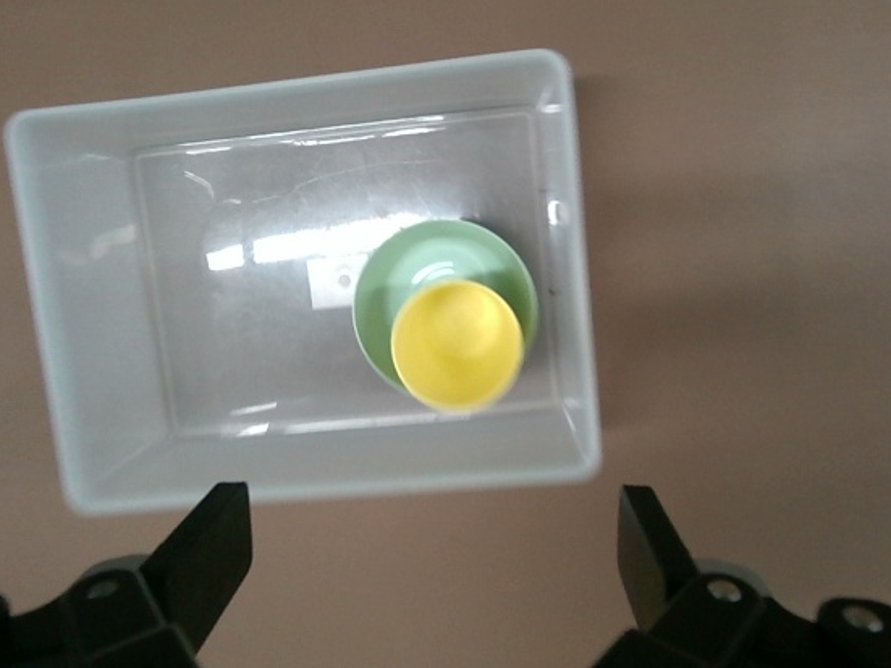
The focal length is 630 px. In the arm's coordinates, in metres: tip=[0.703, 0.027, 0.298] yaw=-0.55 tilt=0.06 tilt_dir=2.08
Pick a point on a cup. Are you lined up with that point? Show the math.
Cup: at (456, 345)
Spot straight below the gripper: (477, 371)
Gap right in the image ≈ -0.012 m
Gap up in the image ≈ 0.015 m
Image right, in the arm's axes = (cos(yaw), sin(yaw)) = (cos(-0.55), sin(-0.55)) = (0.853, -0.523)
Image up, in the arm's axes = (-sin(yaw), cos(yaw)) = (0.523, 0.853)
Move = gap right * image right + gap up * image up = -0.012 * (0.853, -0.523) + 0.015 * (0.523, 0.853) = (-0.002, 0.019) m
New position = tip + move = (0.703, 0.027) + (-0.002, 0.019) = (0.701, 0.046) m
Distance to move = sqrt((-0.002)^2 + 0.019^2) = 0.019 m
Lined up (within 0.02 m)? 0.019 < 0.02, so yes
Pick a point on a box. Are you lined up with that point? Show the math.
Box: at (49, 314)
Spot straight below the gripper: (477, 371)
Gap right in the image ≈ -0.255 m
Gap up in the image ≈ 0.039 m
Image right, in the arm's axes = (cos(yaw), sin(yaw)) = (cos(-0.55), sin(-0.55)) = (0.853, -0.523)
Image up, in the arm's axes = (-sin(yaw), cos(yaw)) = (0.523, 0.853)
Move = gap right * image right + gap up * image up = -0.255 * (0.853, -0.523) + 0.039 * (0.523, 0.853) = (-0.197, 0.167) m
New position = tip + move = (0.703, 0.027) + (-0.197, 0.167) = (0.506, 0.194) m
Distance to move = sqrt((-0.197)^2 + 0.167^2) = 0.258 m
Lined up (within 0.02 m)? 0.258 >= 0.02, so no
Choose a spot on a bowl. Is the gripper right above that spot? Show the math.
Bowl: at (422, 262)
Spot straight below the gripper: (477, 371)
Gap right in the image ≈ -0.042 m
Gap up in the image ≈ 0.063 m
Image right, in the arm's axes = (cos(yaw), sin(yaw)) = (cos(-0.55), sin(-0.55)) = (0.853, -0.523)
Image up, in the arm's axes = (-sin(yaw), cos(yaw)) = (0.523, 0.853)
Move = gap right * image right + gap up * image up = -0.042 * (0.853, -0.523) + 0.063 * (0.523, 0.853) = (-0.003, 0.076) m
New position = tip + move = (0.703, 0.027) + (-0.003, 0.076) = (0.700, 0.103) m
Distance to move = sqrt((-0.003)^2 + 0.076^2) = 0.076 m
Lined up (within 0.02 m)? 0.076 >= 0.02, so no
